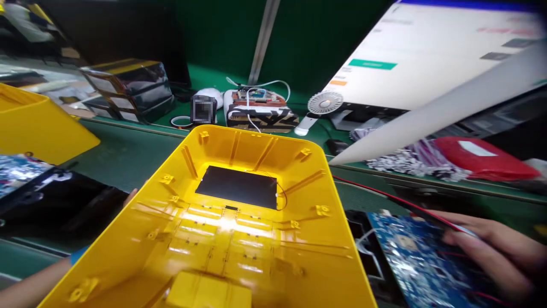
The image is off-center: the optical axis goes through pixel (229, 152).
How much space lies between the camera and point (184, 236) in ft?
0.838

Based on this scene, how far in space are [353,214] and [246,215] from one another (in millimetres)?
183

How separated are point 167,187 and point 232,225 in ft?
0.588

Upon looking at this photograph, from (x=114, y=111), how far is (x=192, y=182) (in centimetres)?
43.3

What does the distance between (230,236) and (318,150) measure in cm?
27.2

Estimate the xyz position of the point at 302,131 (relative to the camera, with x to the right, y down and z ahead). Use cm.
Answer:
(28.0, -10.7, 51.8)

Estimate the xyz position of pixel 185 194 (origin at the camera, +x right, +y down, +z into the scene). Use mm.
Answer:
(-105, 132, 323)

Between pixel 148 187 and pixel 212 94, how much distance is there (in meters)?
0.530

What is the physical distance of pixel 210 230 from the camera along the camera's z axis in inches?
10.53

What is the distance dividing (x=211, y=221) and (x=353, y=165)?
476 millimetres

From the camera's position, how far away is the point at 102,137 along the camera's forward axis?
445mm

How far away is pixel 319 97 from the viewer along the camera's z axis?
398 millimetres

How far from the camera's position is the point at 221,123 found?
2.134 ft

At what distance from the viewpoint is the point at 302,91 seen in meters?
1.180

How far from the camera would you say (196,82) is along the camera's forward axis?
68.7 cm

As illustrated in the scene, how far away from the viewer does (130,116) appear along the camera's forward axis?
0.463m

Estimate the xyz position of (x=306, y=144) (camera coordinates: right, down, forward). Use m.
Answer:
(0.144, -0.019, 0.252)

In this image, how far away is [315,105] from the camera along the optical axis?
1.396 feet
